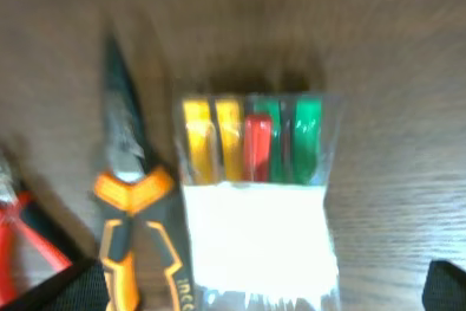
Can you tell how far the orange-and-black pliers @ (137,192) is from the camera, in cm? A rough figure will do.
18 centimetres.
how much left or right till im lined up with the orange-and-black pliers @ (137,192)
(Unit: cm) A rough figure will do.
Left 6 centimetres.
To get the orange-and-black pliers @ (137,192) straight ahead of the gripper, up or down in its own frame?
Down.
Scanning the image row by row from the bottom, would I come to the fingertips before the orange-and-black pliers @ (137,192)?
Yes.
